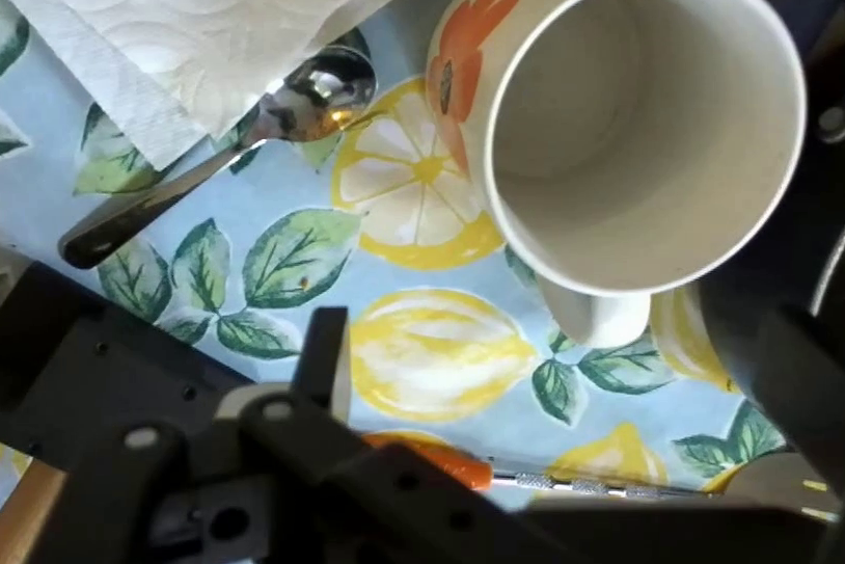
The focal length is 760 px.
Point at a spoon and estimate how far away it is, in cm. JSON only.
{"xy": [318, 99], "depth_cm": 24.5}
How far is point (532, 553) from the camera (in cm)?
7.7
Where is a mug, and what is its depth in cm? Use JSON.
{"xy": [638, 139], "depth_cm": 25.7}
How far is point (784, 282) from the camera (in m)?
0.24
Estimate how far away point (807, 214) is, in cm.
23.7
